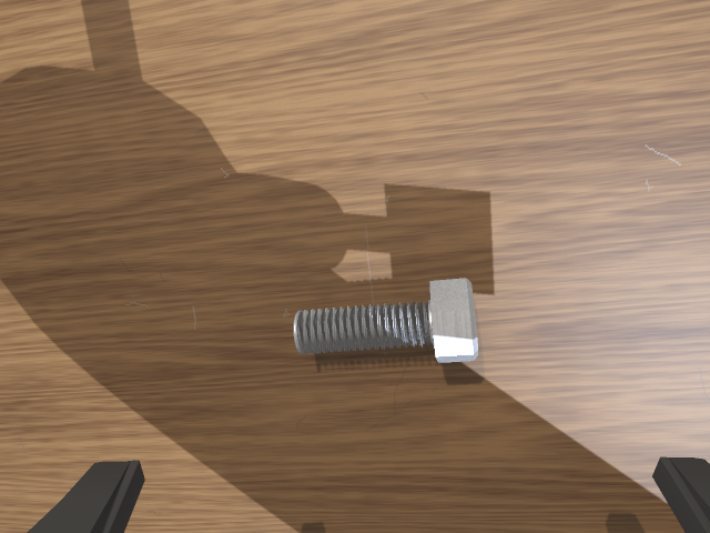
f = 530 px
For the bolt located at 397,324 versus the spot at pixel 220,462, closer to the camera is the bolt located at 397,324.
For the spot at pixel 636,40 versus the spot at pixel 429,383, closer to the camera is the spot at pixel 636,40.
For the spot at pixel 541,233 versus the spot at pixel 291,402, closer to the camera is the spot at pixel 541,233.
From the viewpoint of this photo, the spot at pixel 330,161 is 18.3 centimetres away.
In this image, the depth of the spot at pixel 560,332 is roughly 18.2 centimetres.
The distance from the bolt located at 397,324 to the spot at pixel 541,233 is 5.7 centimetres.
